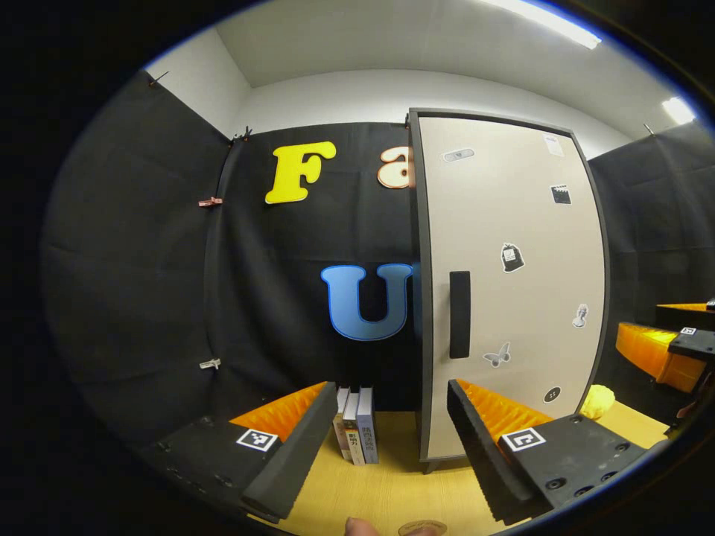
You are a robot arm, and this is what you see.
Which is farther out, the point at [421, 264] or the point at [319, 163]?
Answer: The point at [319, 163] is further.
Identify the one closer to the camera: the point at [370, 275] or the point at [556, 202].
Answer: The point at [556, 202].
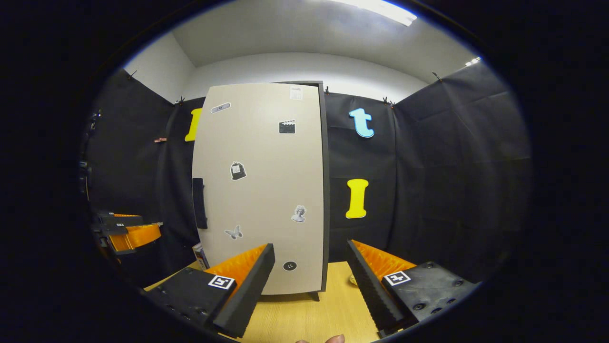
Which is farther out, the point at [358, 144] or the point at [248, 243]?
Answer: The point at [358, 144] is further.
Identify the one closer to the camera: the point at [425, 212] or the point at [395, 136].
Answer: The point at [425, 212].
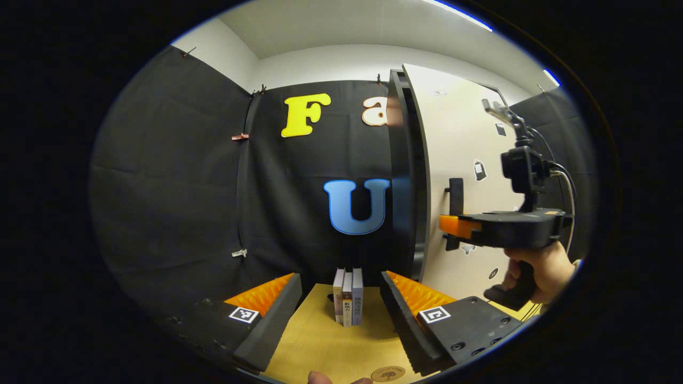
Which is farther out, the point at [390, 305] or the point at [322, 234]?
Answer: The point at [322, 234] is further.
